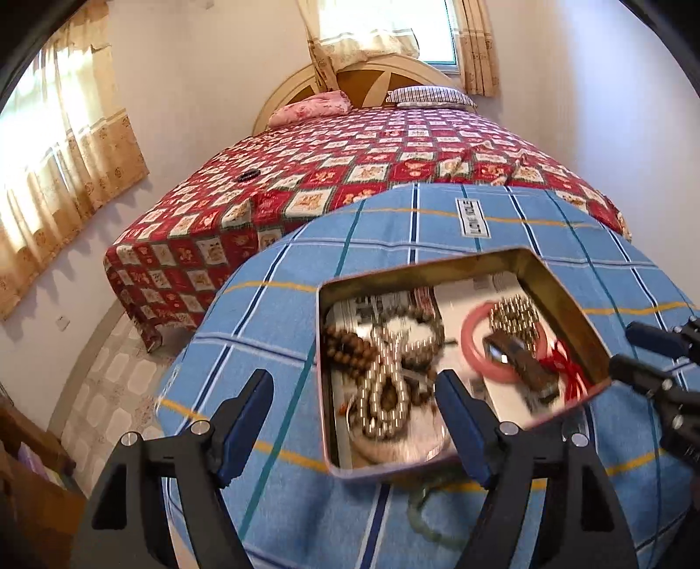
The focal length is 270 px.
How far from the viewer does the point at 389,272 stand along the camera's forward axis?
0.217 meters

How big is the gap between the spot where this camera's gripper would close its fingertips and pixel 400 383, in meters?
0.045

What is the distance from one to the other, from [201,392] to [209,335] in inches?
2.64

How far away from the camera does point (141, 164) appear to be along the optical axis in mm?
1303

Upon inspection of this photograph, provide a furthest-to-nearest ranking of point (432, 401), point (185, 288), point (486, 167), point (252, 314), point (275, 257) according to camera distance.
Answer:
point (185, 288) → point (486, 167) → point (275, 257) → point (252, 314) → point (432, 401)

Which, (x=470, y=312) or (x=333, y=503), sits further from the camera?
(x=470, y=312)

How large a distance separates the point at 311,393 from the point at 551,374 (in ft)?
0.613

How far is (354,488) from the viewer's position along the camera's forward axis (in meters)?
0.141

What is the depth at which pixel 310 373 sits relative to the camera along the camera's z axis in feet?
0.674

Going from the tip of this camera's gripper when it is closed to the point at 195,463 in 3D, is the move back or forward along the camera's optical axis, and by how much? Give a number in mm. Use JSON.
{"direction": "back", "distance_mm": 75}

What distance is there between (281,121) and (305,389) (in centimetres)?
197.4

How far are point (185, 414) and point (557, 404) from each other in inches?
11.40

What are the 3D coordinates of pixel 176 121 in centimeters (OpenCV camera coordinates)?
(-151.3, -154.7, 154.8)

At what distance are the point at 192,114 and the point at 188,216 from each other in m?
2.137

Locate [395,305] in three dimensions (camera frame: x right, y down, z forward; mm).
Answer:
(37, 4, 235)

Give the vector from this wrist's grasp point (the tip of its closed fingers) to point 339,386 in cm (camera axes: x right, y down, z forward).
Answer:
(-1.0, 2.9, 6.4)

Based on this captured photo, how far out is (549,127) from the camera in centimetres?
141.7

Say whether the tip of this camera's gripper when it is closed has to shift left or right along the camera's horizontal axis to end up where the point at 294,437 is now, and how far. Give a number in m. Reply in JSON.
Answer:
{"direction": "left", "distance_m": 0.040}

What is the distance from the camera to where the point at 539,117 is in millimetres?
1450

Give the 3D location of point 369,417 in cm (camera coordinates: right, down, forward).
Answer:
(1.1, 7.4, 16.2)

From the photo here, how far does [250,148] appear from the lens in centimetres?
118.9

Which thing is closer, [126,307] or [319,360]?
[319,360]

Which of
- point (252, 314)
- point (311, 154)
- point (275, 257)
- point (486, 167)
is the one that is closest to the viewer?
point (252, 314)

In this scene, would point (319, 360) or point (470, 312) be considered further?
point (470, 312)

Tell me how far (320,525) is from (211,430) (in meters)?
0.109

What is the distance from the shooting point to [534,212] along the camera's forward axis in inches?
12.14

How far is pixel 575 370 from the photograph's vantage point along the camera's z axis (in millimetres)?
146
